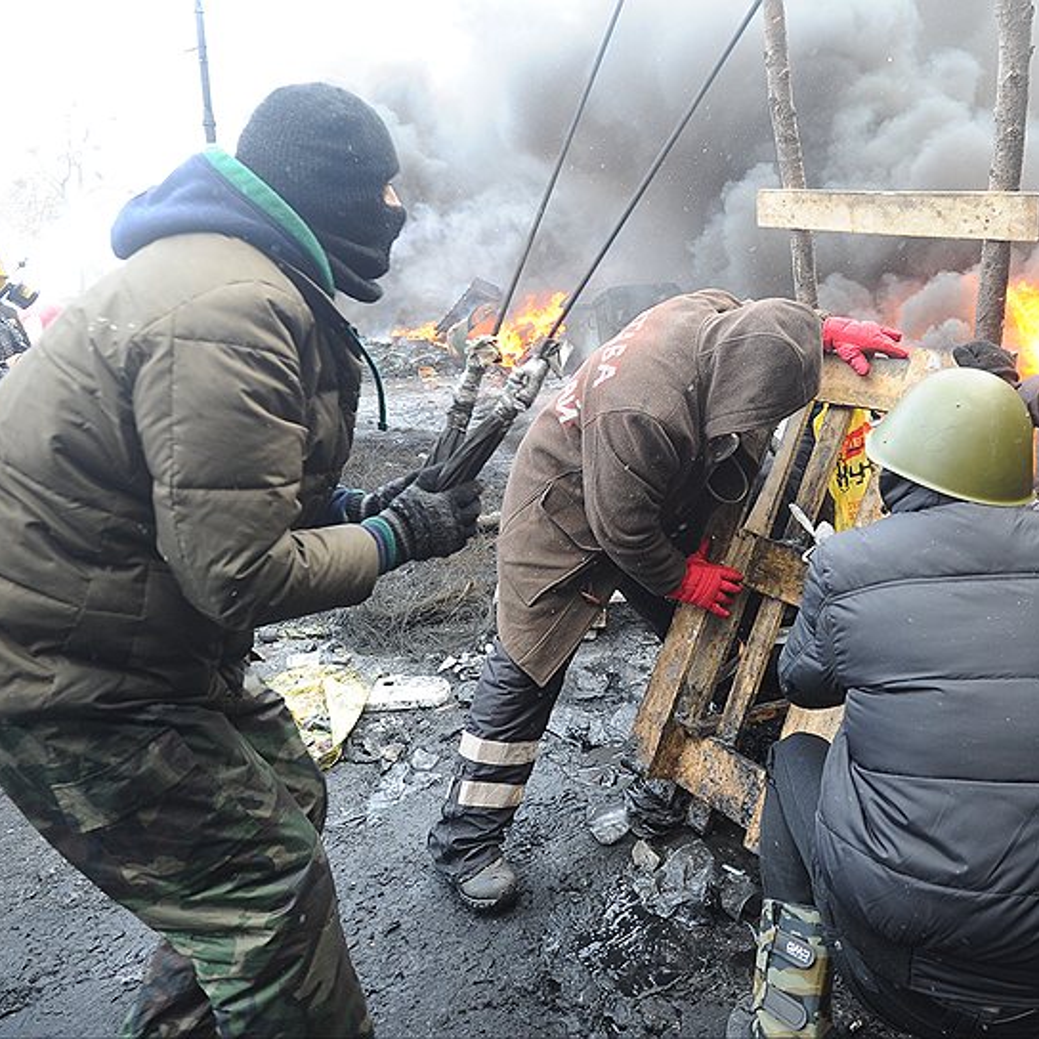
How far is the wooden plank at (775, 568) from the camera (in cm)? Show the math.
Edges: (743, 569), (803, 590)
Real size: about 21.8 cm
Size in pixels = sqrt((803 - 743)^2 + (590 - 569)^2) = 64 px
Focal length: about 920 px
Depth = focal length * real size / size in pixels = 920 * 21.8 / 64 = 313.4 cm
